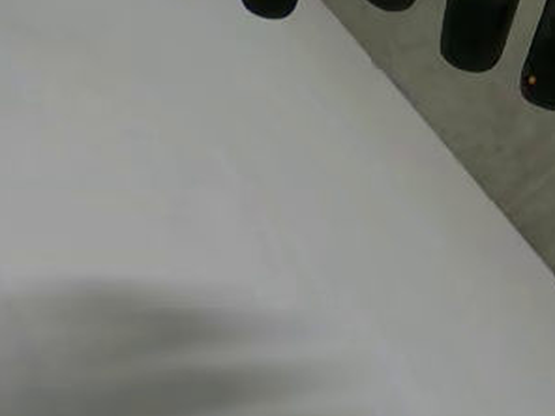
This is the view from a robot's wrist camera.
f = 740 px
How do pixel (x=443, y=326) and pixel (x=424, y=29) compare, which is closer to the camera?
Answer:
pixel (x=443, y=326)
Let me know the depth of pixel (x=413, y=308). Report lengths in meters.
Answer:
0.392
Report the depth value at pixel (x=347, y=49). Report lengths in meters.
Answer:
0.760
